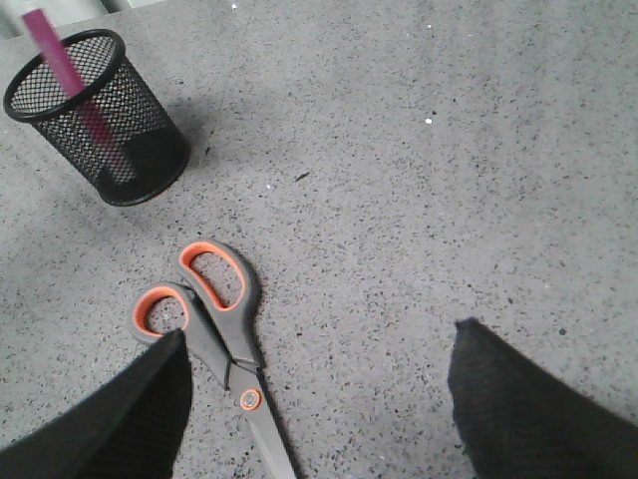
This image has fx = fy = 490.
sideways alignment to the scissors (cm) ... left: 6.0
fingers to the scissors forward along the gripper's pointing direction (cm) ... 14.8
